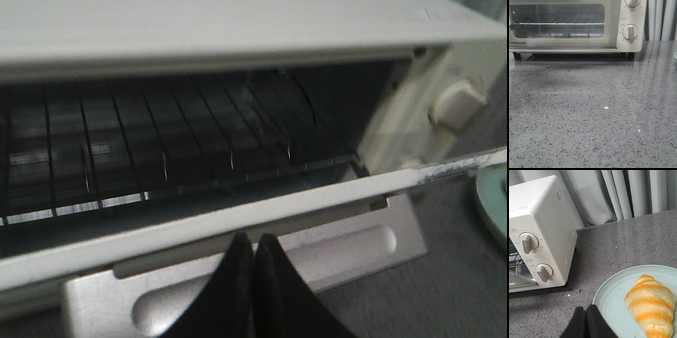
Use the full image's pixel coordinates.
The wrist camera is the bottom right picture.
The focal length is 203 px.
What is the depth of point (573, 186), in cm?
65.9
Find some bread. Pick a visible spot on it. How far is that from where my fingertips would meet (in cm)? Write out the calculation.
Where the fingertips would meet: at (588, 321), depth ≈ 11.7 cm
Bread: at (652, 309), depth ≈ 33.0 cm
Ahead = object depth - fingertip depth = 33.0 - 11.7 = 21.3 cm
Right of the fingertips ≈ 10.4 cm
Down from the fingertips ≈ 3.9 cm
Distance = √(ahead² + right² + down²) = √(21.3² + 10.4² + 3.9²) = 24.0 cm
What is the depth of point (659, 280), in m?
0.421
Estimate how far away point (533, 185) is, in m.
0.488
